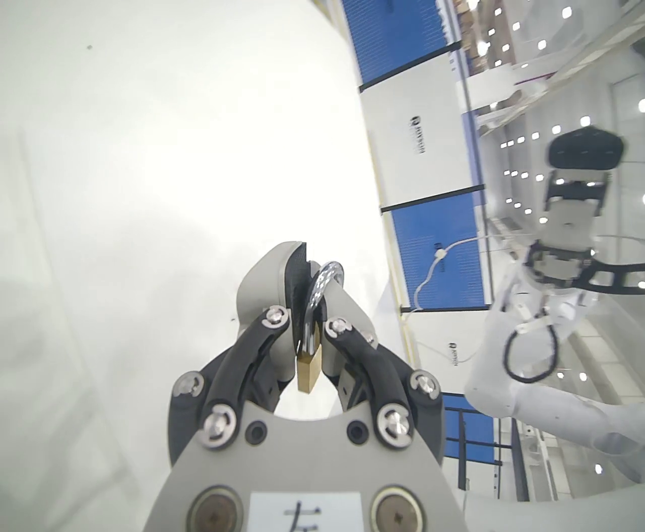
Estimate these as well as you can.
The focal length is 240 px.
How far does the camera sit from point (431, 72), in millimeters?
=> 2310 millimeters
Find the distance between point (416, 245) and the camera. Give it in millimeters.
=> 3185 millimeters
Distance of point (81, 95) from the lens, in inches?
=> 4.5 inches
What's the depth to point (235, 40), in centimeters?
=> 21.5 centimeters
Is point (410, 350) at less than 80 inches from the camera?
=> no
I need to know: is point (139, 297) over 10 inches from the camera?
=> no
